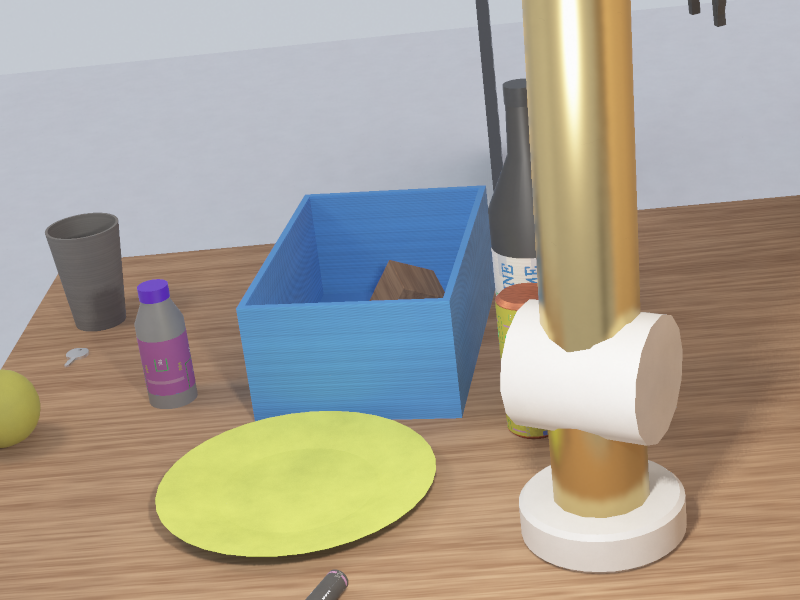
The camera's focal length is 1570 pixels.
Operator: Which is at a greater distance from the camera, the plate near (295,483) or the key near (76,355)?
(A) the plate (B) the key
Robot: (B) the key
Operator: Which is at a greater distance from the camera, the point at (621,211) or the point at (337,365)?
(A) the point at (621,211) (B) the point at (337,365)
Robot: (B) the point at (337,365)
Operator: Which is at a greater distance from the camera, the cup near (90,268) or the point at (433,318)?
(A) the point at (433,318) (B) the cup near (90,268)
Robot: (B) the cup near (90,268)
